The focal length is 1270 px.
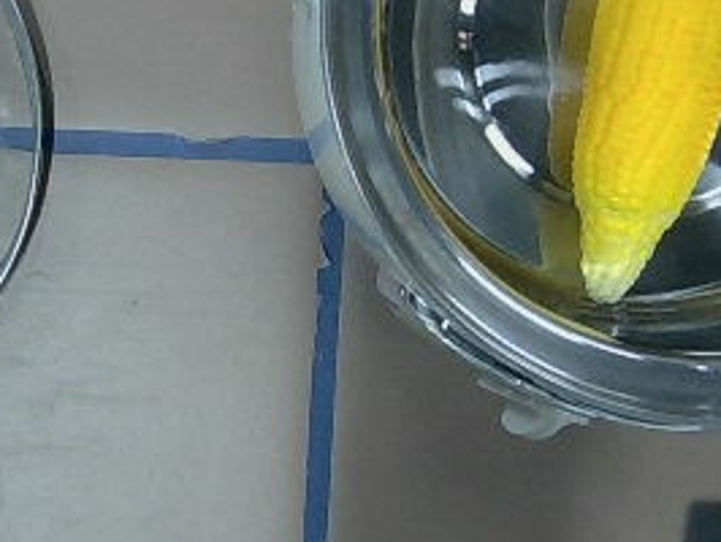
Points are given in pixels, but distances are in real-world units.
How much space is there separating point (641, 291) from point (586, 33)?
0.315 feet

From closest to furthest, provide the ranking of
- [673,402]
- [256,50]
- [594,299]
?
[673,402]
[594,299]
[256,50]

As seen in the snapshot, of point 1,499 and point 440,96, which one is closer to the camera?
point 440,96

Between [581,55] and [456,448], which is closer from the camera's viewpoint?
[581,55]

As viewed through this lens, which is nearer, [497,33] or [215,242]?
[497,33]

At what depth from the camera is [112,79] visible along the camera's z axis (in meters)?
0.493

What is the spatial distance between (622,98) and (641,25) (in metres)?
0.025

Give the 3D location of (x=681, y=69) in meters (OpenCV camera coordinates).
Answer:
(0.104, -0.066, 0.427)

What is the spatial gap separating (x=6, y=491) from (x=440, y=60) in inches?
9.75

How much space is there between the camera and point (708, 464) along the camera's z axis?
531 mm

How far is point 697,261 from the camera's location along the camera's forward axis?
0.468m

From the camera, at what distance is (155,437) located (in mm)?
515

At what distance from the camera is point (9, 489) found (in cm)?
51.4

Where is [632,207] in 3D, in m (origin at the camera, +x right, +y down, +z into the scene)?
(0.089, -0.021, 0.434)

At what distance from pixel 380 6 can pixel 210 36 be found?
0.433ft

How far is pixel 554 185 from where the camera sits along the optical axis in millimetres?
469

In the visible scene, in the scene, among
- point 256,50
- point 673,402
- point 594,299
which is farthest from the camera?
point 256,50

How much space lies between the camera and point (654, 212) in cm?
43.6

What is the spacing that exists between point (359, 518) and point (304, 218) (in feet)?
0.412

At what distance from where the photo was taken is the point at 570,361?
1.236 feet

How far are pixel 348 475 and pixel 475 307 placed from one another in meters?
0.172

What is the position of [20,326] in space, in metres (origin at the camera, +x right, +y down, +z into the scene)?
(-0.138, 0.023, 0.505)

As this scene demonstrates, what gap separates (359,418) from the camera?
1.703ft
